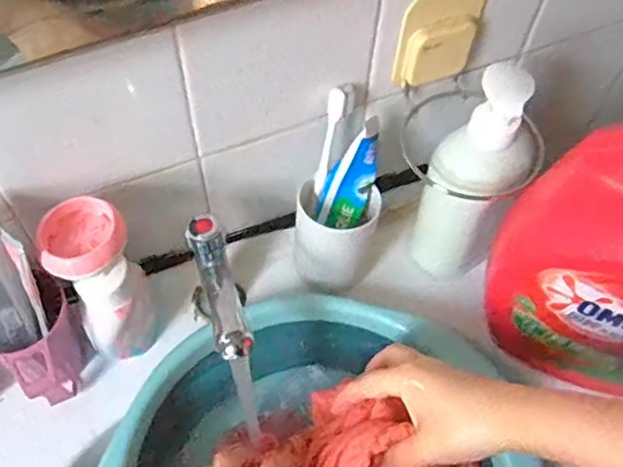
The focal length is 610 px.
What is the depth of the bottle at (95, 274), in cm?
49.4
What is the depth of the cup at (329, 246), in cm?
54.7
